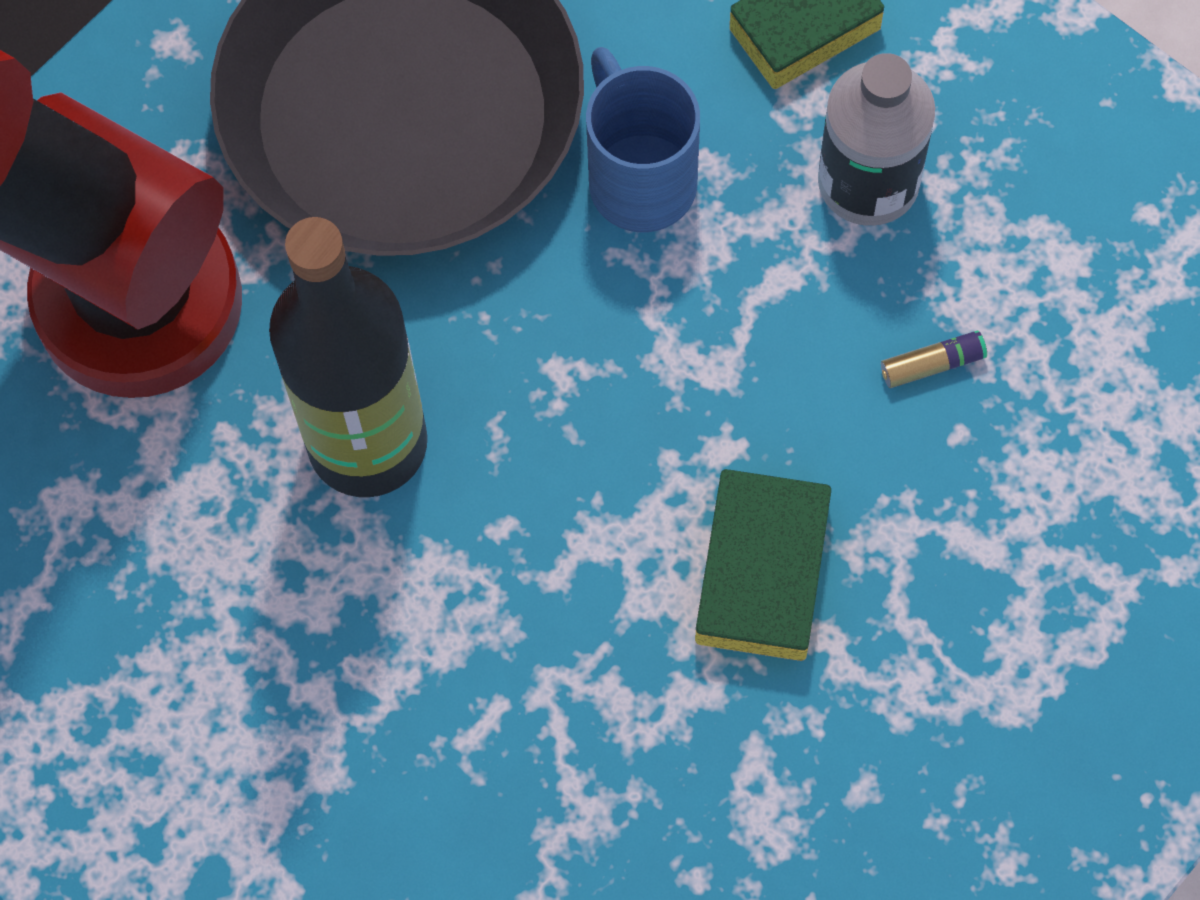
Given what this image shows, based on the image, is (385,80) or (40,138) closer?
(40,138)

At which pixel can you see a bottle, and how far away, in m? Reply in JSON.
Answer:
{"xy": [875, 141], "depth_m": 1.693}

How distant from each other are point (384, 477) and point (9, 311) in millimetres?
277

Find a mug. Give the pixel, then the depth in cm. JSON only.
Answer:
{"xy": [641, 134], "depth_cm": 181.1}

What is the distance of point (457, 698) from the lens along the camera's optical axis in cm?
168.9

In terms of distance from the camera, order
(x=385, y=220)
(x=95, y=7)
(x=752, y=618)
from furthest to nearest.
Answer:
1. (x=95, y=7)
2. (x=385, y=220)
3. (x=752, y=618)

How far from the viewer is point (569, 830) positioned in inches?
65.37

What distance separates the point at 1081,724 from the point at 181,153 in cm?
68.2

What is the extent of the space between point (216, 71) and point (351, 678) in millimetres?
404

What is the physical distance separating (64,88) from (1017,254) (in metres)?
0.632

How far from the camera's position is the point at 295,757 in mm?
1678

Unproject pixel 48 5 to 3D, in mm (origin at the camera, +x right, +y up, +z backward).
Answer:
(-429, 346, -2168)

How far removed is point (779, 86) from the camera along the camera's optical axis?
5.983 feet

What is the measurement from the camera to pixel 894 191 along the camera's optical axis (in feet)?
5.736

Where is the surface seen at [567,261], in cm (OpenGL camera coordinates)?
(-2.1, 12.1, -178.7)

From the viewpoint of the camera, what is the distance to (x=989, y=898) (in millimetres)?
1643

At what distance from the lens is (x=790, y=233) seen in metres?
1.791

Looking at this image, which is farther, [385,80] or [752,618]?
[385,80]

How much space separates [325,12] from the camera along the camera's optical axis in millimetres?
1847
